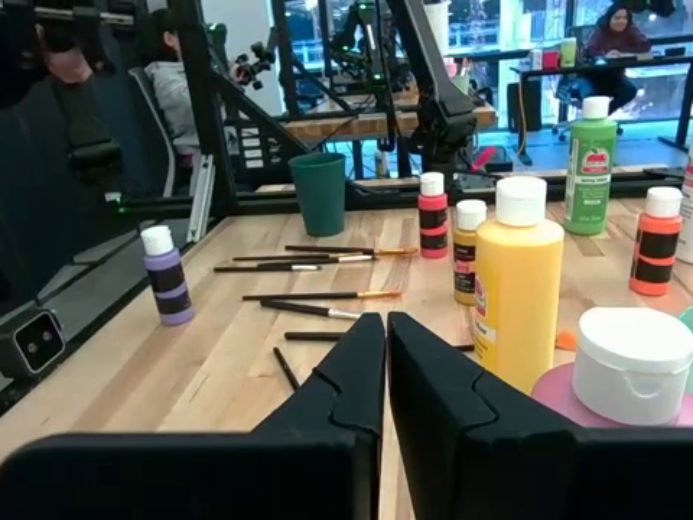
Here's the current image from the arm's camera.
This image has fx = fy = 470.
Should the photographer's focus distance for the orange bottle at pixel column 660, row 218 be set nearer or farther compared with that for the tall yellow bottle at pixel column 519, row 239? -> Farther.
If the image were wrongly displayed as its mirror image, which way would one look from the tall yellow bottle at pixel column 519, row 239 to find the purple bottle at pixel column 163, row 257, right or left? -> Right.
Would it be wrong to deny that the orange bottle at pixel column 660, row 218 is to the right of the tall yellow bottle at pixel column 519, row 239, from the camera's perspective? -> Yes.
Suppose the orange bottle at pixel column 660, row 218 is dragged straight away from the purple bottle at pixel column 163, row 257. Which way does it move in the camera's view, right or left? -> Right.
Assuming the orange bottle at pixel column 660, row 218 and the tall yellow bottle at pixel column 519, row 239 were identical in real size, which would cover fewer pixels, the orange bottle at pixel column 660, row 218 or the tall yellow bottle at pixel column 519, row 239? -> The orange bottle.
